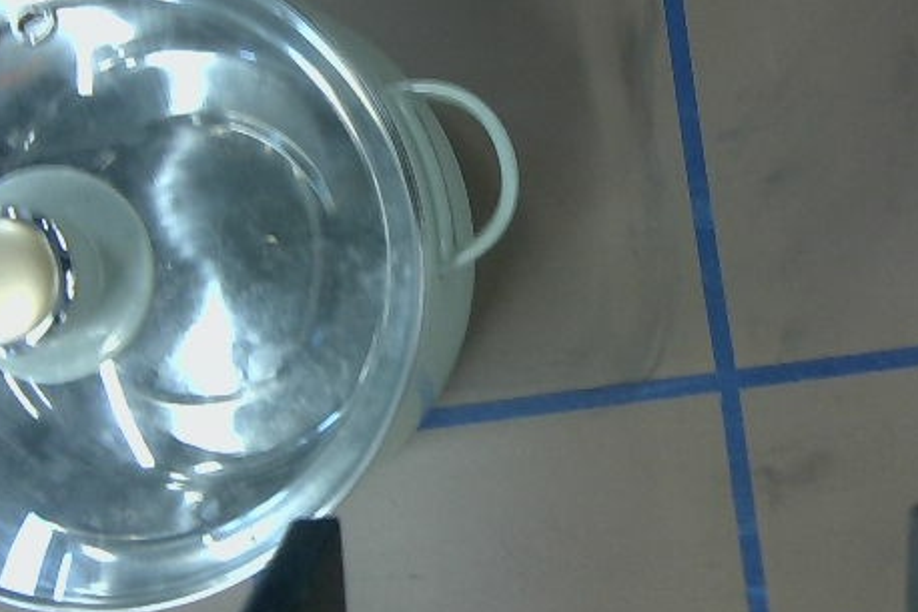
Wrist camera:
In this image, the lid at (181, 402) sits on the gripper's left.
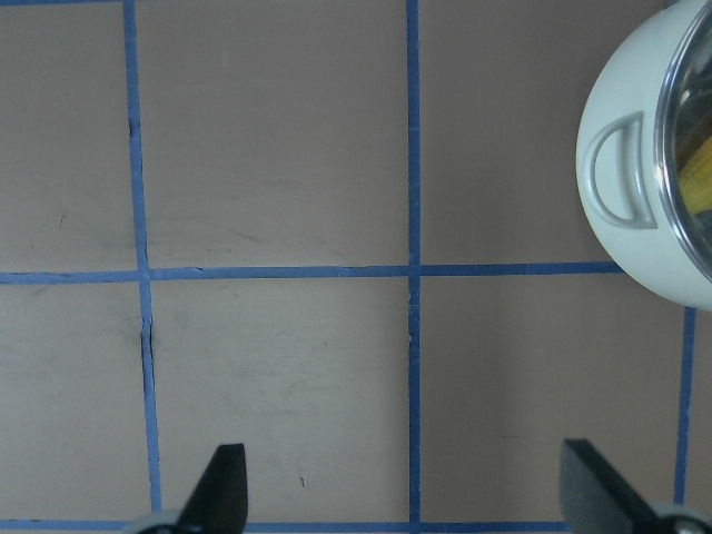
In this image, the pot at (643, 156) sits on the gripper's right.
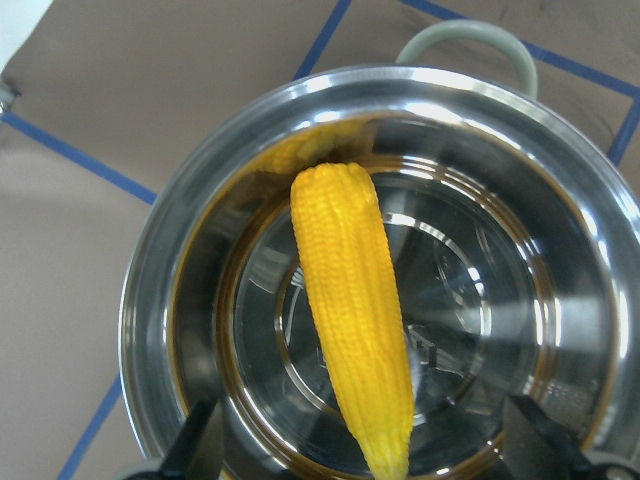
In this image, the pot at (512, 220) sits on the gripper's right.
